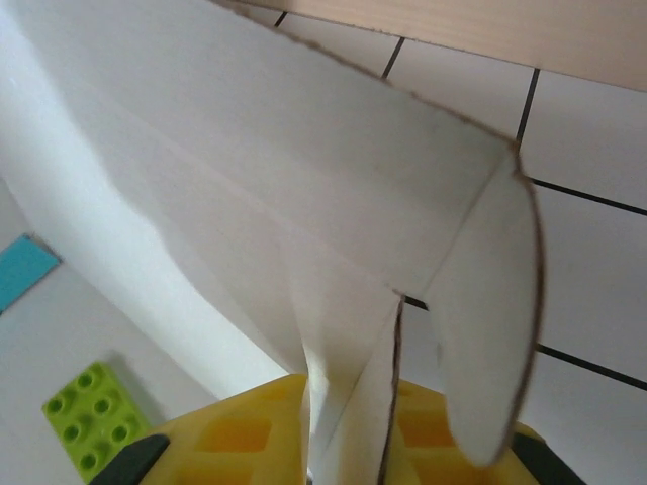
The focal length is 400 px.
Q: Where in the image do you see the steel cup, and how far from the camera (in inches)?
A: The camera can't see the steel cup from here.
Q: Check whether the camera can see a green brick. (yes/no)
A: Yes.
